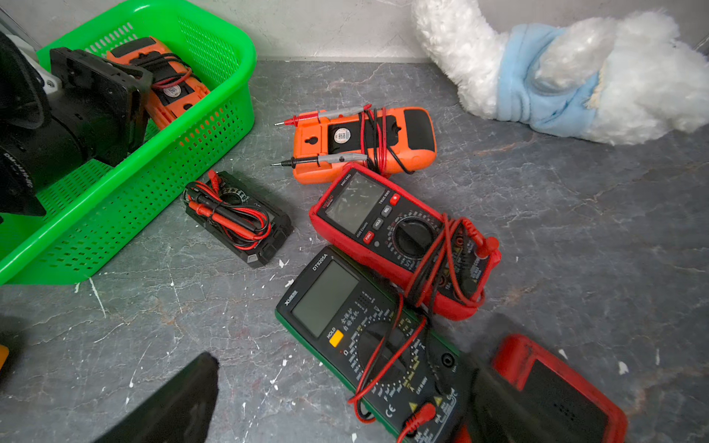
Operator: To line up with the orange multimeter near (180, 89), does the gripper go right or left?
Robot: Left.
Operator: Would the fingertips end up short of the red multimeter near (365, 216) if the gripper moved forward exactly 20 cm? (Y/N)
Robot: N.
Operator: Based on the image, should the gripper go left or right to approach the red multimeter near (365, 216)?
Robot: Right.
